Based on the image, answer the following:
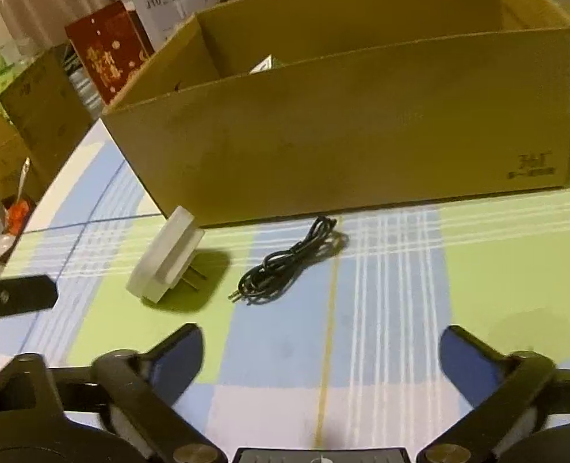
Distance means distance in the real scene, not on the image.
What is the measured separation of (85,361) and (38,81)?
3.873ft

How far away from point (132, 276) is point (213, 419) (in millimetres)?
117

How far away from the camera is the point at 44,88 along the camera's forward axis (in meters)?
1.165

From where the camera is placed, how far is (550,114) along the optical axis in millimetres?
231

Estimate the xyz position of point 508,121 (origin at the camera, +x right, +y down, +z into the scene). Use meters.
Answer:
(0.142, -0.071, 0.243)

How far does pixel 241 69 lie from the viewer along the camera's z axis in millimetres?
478

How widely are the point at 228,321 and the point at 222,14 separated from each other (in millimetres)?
330

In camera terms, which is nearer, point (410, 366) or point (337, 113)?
point (410, 366)

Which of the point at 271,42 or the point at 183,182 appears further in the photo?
the point at 271,42

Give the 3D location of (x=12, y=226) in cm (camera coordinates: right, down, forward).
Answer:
(-73.6, -1.1, 99.3)

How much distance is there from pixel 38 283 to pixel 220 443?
0.137 m

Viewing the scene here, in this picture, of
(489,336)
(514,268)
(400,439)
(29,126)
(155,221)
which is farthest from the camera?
(29,126)

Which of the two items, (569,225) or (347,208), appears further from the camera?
(347,208)

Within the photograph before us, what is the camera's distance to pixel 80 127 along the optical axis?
4.397 feet

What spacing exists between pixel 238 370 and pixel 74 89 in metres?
1.419

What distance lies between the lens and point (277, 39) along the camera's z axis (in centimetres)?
44.3

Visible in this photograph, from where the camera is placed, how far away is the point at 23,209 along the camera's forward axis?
1.028 m

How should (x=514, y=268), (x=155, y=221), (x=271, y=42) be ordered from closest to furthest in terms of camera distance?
1. (x=514, y=268)
2. (x=155, y=221)
3. (x=271, y=42)

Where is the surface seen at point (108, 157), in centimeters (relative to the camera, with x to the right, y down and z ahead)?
(-23.8, -9.8, 53.8)

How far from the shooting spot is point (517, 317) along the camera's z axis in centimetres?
22.2

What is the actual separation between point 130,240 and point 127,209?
54 mm

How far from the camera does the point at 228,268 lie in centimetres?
33.0

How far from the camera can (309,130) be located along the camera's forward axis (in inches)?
10.90
